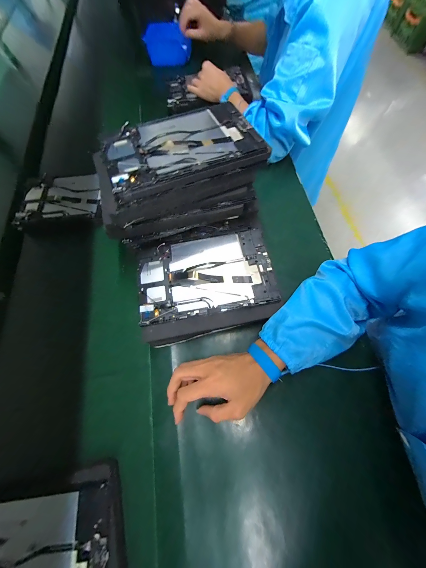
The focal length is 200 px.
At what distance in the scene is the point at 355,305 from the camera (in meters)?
0.32

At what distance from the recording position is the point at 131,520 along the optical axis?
11.24 inches

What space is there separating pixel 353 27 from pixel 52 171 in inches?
34.95

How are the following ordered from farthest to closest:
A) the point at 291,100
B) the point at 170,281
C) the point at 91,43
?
the point at 91,43, the point at 291,100, the point at 170,281

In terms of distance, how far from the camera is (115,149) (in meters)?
0.32

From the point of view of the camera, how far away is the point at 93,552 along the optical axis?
0.27 m

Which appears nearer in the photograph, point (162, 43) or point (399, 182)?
point (162, 43)

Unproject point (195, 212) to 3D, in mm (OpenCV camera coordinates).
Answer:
(-30, -124, 350)

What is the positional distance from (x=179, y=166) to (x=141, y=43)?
0.73 metres

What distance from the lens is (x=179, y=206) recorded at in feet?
1.09

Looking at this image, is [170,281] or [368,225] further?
[368,225]

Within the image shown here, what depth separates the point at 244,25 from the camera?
63.8 cm

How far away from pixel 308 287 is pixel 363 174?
2.24 metres

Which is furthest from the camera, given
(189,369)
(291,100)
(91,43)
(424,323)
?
(91,43)

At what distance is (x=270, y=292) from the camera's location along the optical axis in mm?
346

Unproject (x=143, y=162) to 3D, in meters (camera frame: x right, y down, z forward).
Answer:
(-0.105, -0.184, 0.305)

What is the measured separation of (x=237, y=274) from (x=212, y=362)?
154mm

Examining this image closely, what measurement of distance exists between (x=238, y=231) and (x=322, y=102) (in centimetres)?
32.9

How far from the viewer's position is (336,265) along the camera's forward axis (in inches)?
13.55

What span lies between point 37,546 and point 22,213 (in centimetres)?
59.5

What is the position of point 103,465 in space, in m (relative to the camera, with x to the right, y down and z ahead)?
(-0.171, 0.283, 0.314)

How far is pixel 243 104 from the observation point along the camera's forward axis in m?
0.51
